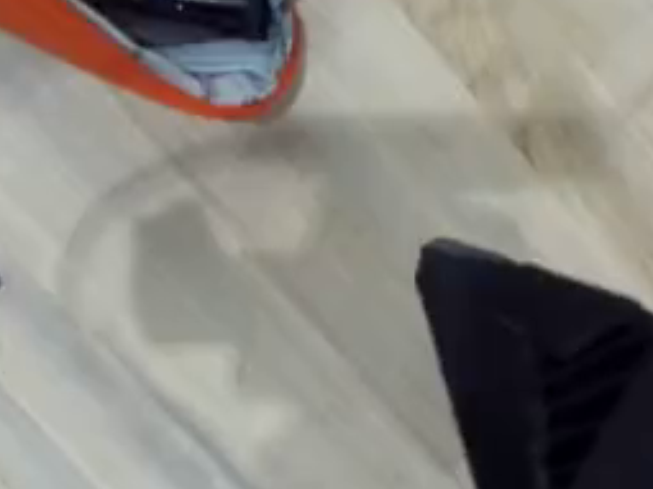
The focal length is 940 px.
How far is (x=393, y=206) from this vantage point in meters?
0.483

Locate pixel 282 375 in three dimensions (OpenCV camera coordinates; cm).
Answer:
(-2.4, 6.8, 49.4)

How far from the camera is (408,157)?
1.574 feet

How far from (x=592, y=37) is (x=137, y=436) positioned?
1.009ft

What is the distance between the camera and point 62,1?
1.211 ft

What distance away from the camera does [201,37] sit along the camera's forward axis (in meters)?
0.433

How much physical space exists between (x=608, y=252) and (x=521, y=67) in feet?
0.342

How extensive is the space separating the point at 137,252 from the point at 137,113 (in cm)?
7.1

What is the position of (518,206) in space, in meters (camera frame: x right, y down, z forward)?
(0.095, -0.020, 0.489)

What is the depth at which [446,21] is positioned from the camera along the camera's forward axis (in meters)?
0.469

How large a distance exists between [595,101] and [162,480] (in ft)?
0.968

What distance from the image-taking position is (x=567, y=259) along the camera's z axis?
49.7cm

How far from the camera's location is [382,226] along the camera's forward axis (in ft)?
1.590

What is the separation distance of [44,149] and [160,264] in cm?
8.3

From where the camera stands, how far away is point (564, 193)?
0.490m

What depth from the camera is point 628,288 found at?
50.3 cm

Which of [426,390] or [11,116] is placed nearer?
[11,116]

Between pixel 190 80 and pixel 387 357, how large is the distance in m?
0.189

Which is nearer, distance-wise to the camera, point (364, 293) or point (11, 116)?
point (11, 116)

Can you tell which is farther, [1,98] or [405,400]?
[405,400]

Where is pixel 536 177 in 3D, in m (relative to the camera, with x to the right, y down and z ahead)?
(0.104, -0.034, 0.488)
